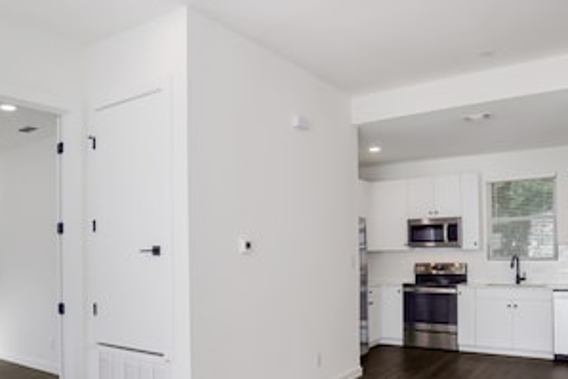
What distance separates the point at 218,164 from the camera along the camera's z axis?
12.1ft

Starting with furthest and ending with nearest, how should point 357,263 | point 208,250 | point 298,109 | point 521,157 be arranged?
1. point 521,157
2. point 357,263
3. point 298,109
4. point 208,250

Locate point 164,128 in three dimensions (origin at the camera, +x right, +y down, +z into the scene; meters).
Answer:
(-0.84, -0.40, 3.57)

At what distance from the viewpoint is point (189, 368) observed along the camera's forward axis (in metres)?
3.20

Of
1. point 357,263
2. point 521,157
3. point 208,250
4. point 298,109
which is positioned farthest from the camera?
point 521,157

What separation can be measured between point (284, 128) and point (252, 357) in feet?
6.38

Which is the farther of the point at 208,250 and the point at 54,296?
the point at 54,296

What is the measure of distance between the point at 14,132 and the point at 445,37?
15.3 ft

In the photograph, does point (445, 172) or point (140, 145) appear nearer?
point (140, 145)

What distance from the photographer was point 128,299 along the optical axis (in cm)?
361

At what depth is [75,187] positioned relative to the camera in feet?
13.1

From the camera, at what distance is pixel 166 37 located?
3.69m

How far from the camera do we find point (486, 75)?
5.02 m

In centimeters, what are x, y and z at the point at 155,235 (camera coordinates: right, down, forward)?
(-92, 33, 352)

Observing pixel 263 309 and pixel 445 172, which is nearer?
pixel 263 309

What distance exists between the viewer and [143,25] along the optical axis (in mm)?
3843

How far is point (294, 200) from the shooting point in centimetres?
455

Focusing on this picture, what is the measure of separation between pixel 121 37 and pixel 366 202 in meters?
4.59

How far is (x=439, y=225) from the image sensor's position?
24.4 ft

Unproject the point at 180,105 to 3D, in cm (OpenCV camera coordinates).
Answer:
(-72, -54, 352)

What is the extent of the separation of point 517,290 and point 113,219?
5.35 meters

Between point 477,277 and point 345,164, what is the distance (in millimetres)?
3289

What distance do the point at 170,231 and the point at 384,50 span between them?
2.32m
